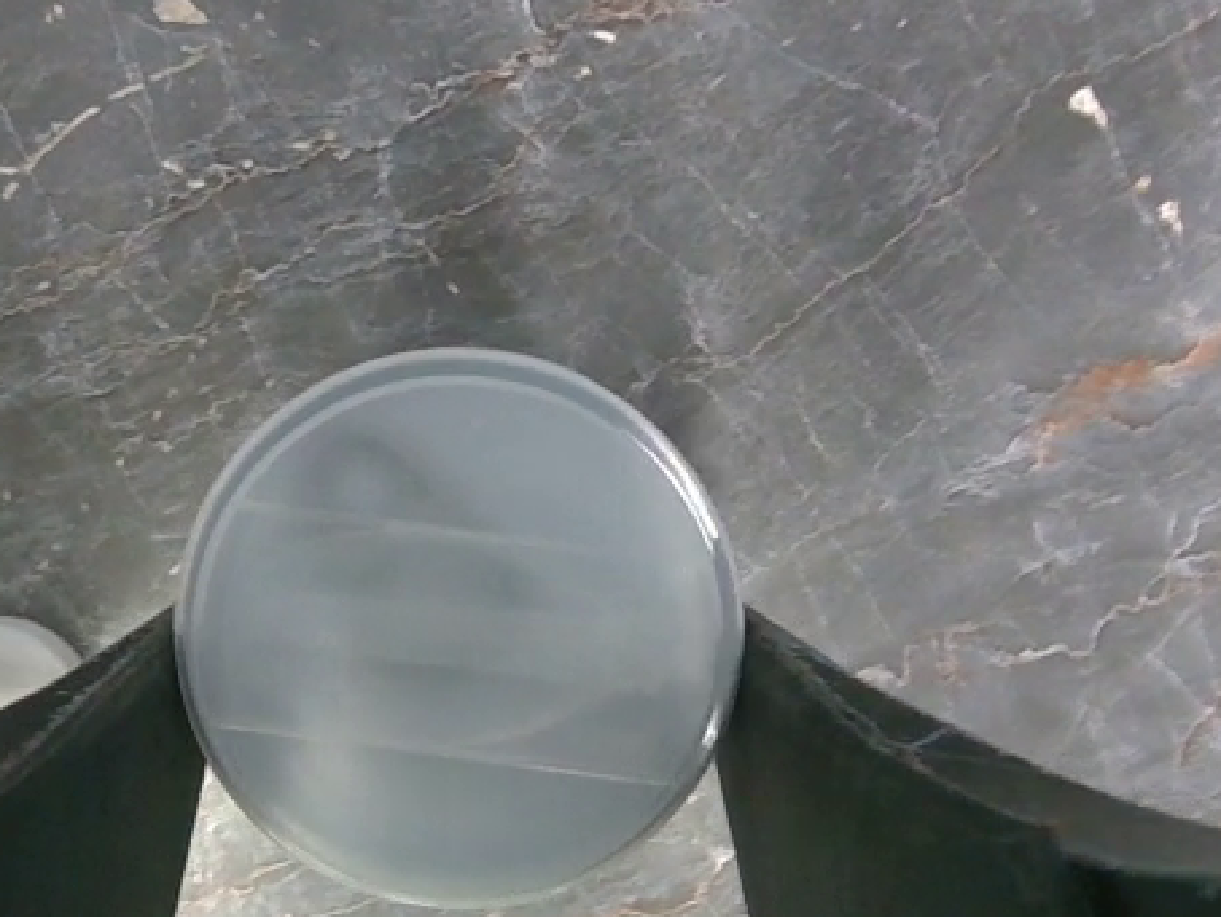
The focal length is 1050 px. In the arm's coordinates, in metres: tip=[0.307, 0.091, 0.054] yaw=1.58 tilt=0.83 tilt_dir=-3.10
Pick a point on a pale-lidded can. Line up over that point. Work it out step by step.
Pale-lidded can: at (458, 598)
Where the gripper would land: (457, 638)
Gap right in the picture ≈ 0.001 m
Gap up in the picture ≈ 0.009 m
Picture right, in the arm's axes = (cos(yaw), sin(yaw)) = (cos(1.58), sin(1.58)) = (-0.009, 1.000)
Picture up, in the arm's axes = (-sin(yaw), cos(yaw)) = (-1.000, -0.009)
Move = gap right × picture right + gap up × picture up = 0.001 × (-0.009, 1.000) + 0.009 × (-1.000, -0.009) = (-0.009, 0.001) m
Target = tip + move = (0.307, 0.091) + (-0.009, 0.001) = (0.298, 0.092) m
Distance to move = √((-0.009)² + 0.001²) = 0.009 m
Lined up before moving (within 0.02 m)? 0.009 < 0.02, so yes
